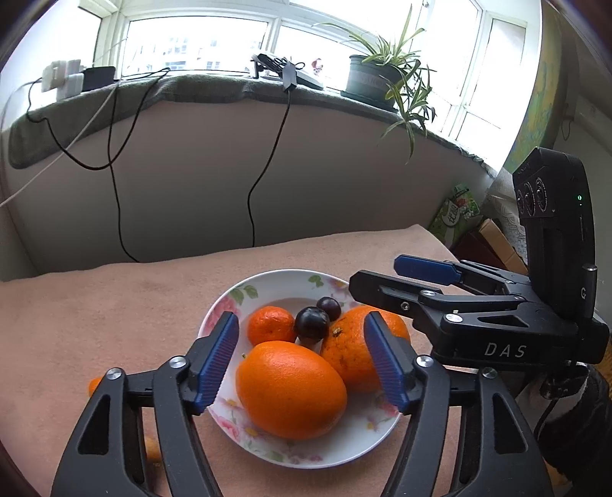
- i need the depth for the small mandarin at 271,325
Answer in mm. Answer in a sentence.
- I'd say 176 mm.
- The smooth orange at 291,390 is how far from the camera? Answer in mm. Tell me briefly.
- Maybe 115 mm.
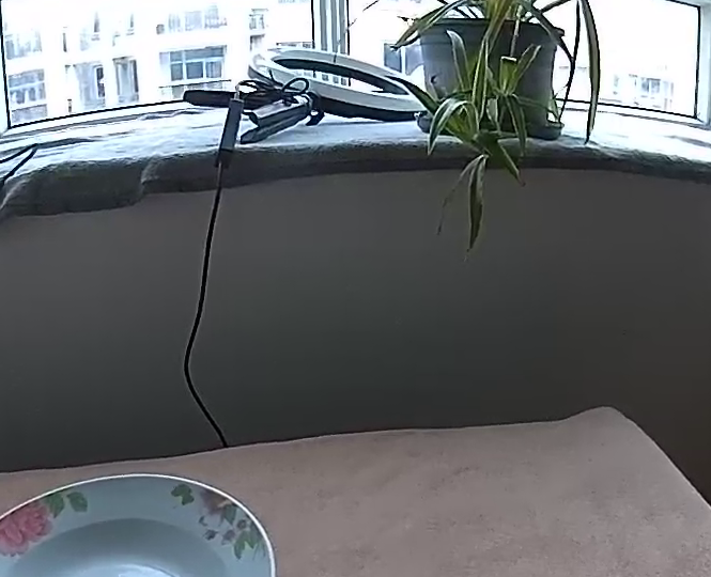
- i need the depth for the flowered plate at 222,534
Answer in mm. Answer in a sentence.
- I'd say 327 mm.
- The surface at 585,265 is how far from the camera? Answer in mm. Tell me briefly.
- Maybe 615 mm.
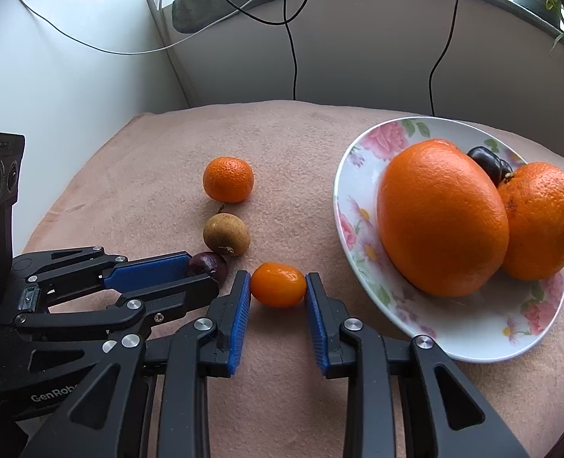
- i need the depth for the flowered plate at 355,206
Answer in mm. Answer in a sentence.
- I'd say 126 mm.
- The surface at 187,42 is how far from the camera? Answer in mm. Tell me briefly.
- Maybe 337 mm.
